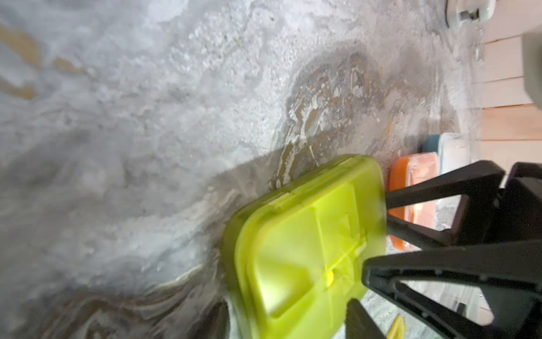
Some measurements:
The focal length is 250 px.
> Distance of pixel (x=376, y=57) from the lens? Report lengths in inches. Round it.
About 6 in
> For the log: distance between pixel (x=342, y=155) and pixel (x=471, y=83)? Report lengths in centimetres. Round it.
About 35 cm
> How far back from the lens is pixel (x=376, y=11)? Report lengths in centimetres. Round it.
About 16 cm
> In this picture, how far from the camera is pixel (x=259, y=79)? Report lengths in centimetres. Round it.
About 10 cm
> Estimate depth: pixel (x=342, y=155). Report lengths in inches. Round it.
About 5 in
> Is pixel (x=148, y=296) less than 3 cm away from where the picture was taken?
No
